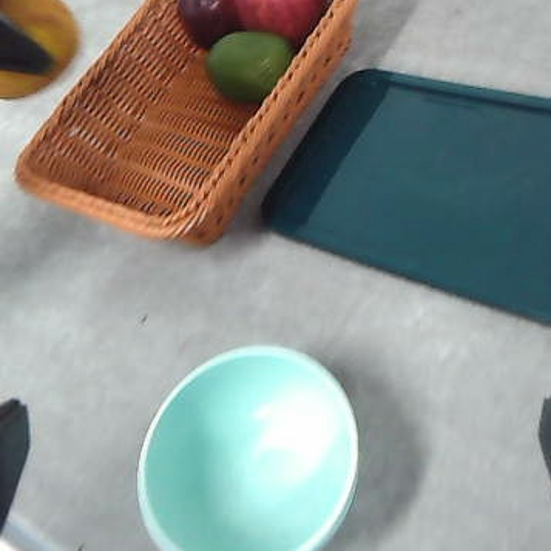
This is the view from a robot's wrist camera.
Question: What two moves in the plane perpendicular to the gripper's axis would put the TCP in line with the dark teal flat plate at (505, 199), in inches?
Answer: 5.6 inches right / 2.3 inches down

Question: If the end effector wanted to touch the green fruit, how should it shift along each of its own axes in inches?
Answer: 1.0 inches left / 0.6 inches up / 17.1 inches forward

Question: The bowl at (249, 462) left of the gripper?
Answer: yes

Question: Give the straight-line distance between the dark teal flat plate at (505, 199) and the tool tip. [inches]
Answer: 14.3 inches

